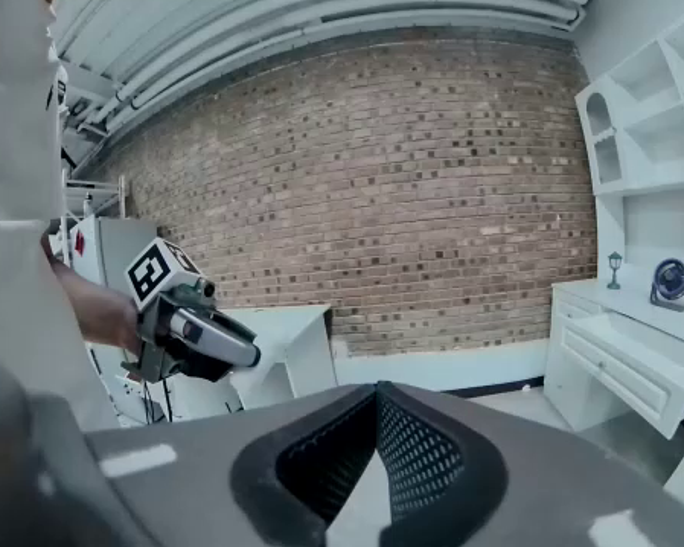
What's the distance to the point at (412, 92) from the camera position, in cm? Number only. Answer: 111.7
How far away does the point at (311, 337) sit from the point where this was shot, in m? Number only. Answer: 1.144
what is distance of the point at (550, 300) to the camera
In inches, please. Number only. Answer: 43.1
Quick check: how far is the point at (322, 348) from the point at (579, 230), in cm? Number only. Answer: 175.3
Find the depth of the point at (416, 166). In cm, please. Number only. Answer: 118.8
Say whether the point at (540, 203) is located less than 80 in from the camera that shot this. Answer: Yes
